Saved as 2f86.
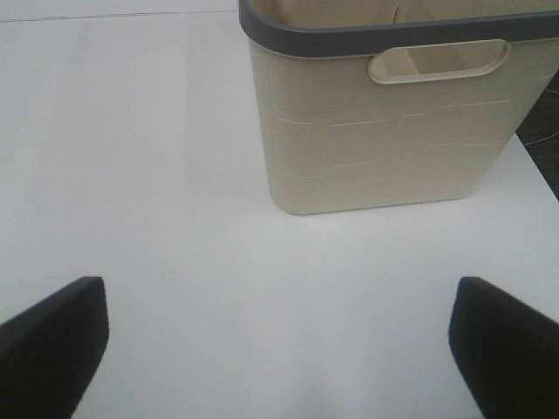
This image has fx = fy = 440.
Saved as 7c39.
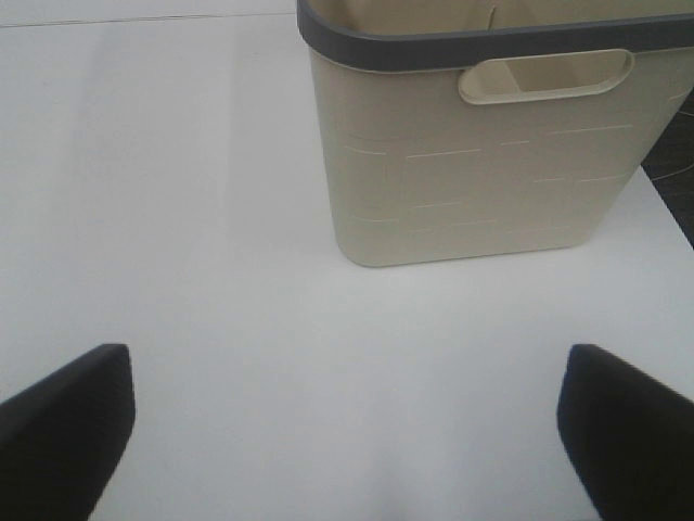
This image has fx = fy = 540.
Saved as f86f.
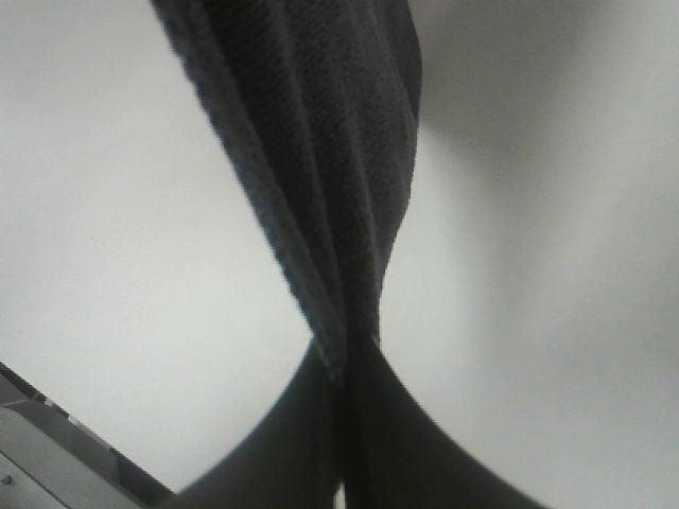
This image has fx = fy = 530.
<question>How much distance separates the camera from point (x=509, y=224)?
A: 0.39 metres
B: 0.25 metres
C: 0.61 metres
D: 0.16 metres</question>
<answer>B</answer>
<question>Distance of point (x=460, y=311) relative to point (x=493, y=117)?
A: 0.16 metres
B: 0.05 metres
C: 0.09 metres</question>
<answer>C</answer>
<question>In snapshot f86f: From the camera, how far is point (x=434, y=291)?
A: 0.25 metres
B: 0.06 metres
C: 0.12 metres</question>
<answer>A</answer>
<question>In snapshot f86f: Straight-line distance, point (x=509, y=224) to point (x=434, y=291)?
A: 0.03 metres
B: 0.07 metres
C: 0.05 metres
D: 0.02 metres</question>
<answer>C</answer>
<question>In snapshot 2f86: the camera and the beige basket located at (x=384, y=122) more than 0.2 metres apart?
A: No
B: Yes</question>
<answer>B</answer>
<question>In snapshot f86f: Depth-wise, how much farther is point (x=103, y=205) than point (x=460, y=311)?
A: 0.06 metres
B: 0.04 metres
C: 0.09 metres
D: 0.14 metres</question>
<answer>A</answer>
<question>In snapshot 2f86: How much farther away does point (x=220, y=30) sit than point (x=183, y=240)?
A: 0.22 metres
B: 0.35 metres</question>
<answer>A</answer>
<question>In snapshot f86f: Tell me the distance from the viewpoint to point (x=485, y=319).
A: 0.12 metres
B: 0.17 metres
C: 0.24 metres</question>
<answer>C</answer>
